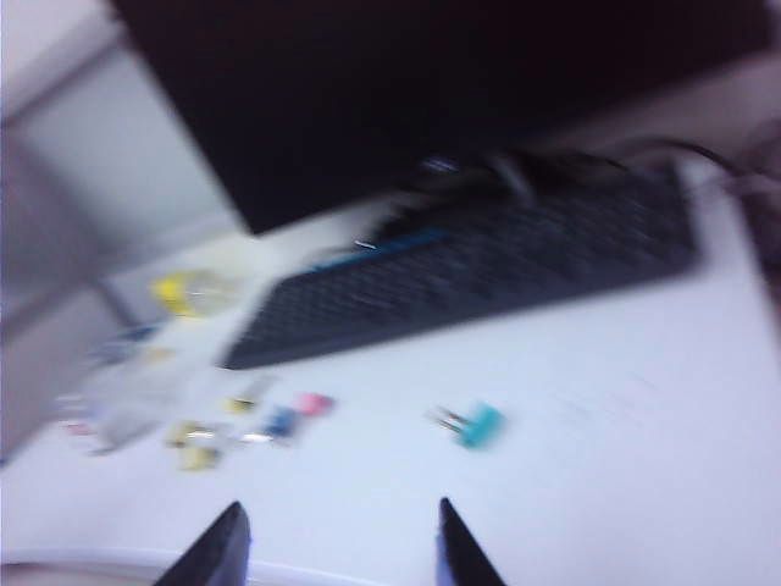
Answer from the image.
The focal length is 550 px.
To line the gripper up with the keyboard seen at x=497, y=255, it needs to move 8.4 cm right.
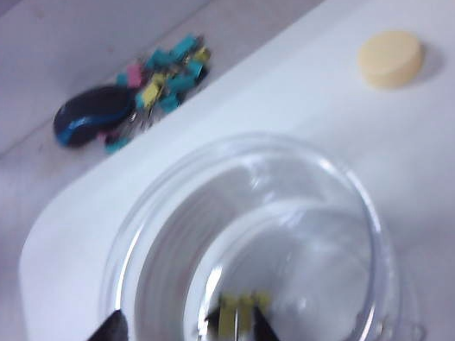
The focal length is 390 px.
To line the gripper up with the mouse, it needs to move 13.9 cm left.
